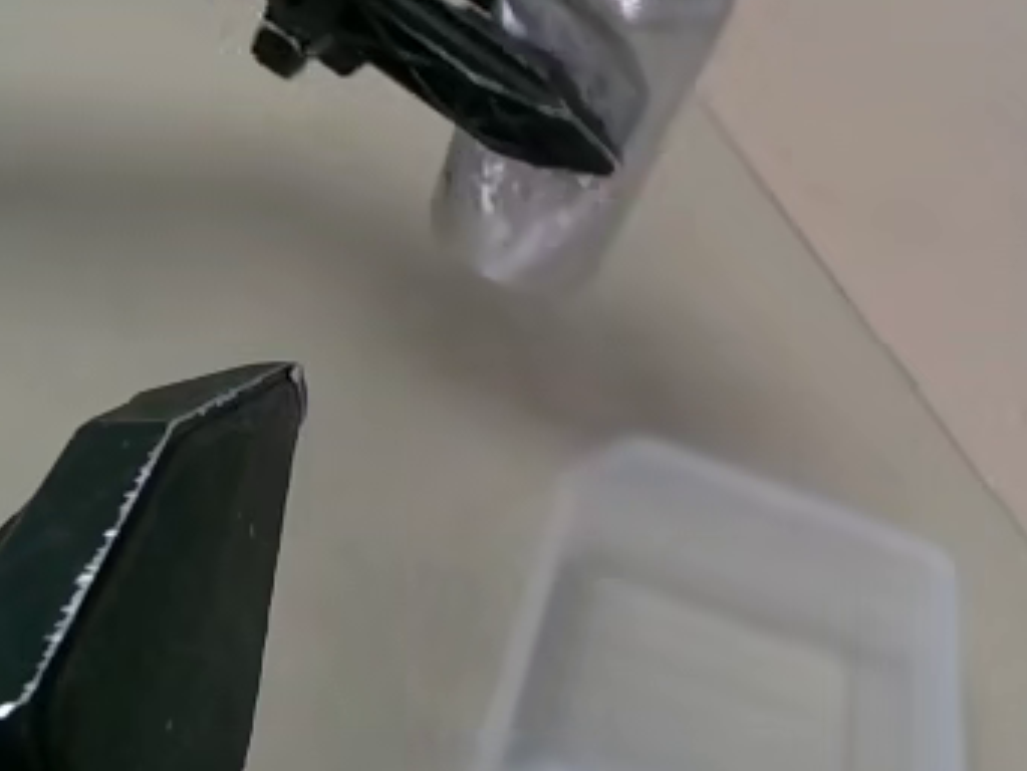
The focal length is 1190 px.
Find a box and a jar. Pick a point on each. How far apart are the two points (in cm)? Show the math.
Box: at (739, 700), depth ≈ 30.6 cm
Jar: at (600, 70), depth ≈ 28.9 cm
Gap across the image ≈ 16.3 cm
Depth gap = 30.6 - 28.9 = 1.7 cm
Total distance = sqrt(gap across the image^2 + depth gap^2) = sqrt(16.3^2 + 1.7^2) = 16.4 cm
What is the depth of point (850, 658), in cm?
32.6
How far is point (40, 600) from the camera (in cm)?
6.2
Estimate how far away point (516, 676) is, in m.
0.29
